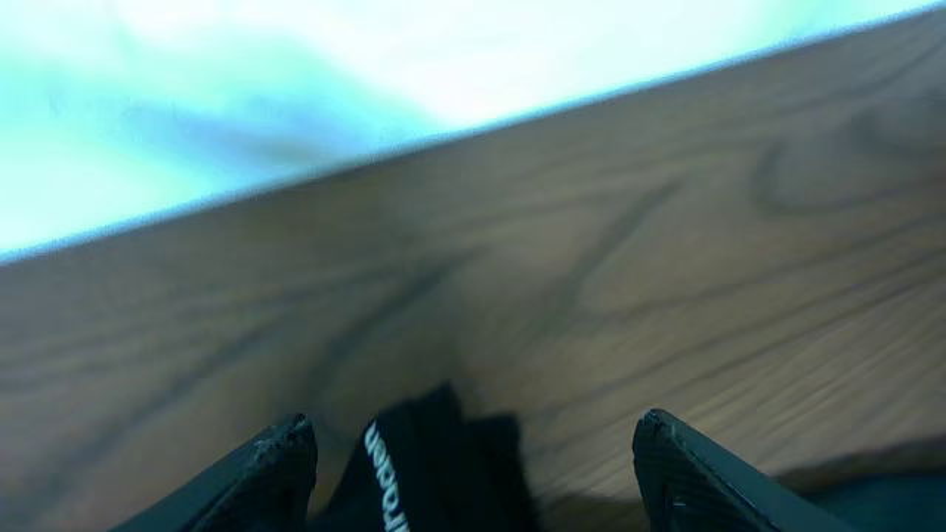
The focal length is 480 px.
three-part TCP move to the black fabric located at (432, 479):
left by 1.5 cm / down by 6.9 cm / forward by 4.7 cm
